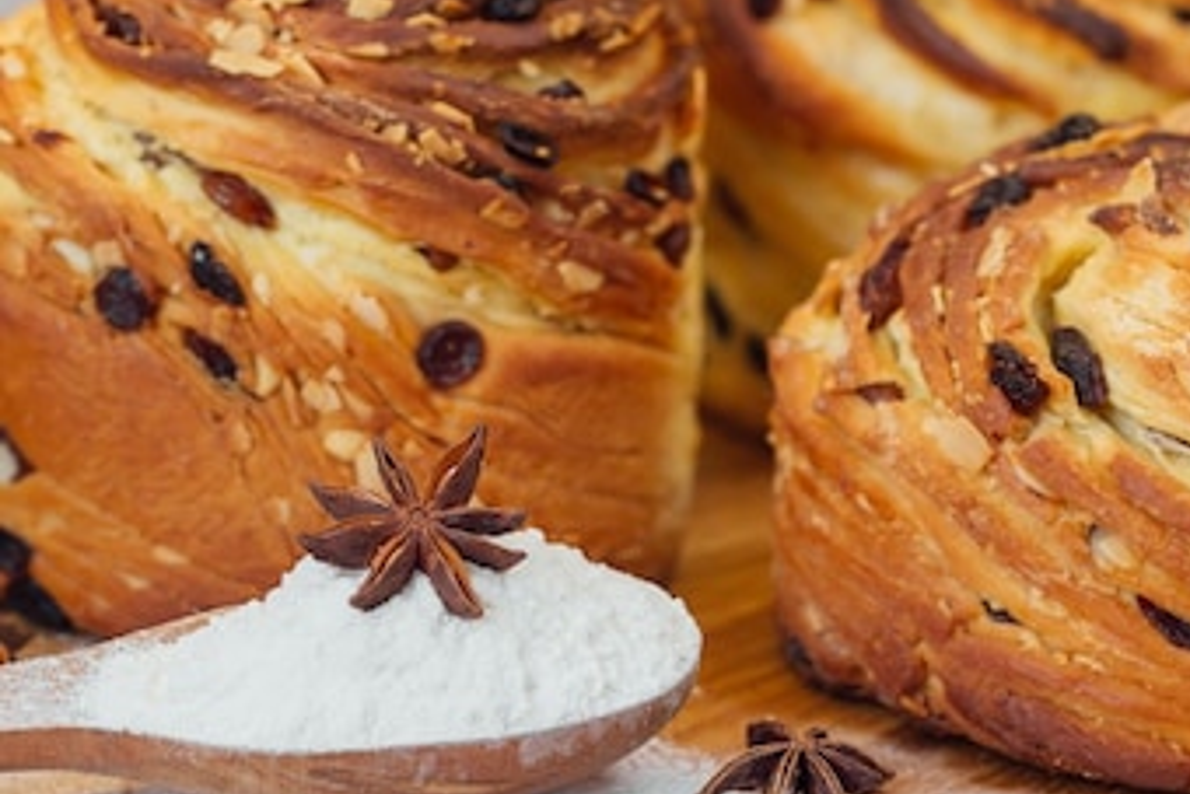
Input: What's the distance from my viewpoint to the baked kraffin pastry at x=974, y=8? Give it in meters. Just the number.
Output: 0.819
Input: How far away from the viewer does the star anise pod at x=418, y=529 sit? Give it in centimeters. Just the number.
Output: 68.1
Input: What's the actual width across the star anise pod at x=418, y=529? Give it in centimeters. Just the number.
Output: 3.1
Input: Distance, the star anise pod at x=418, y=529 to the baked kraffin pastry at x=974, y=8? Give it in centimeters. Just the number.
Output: 18.4
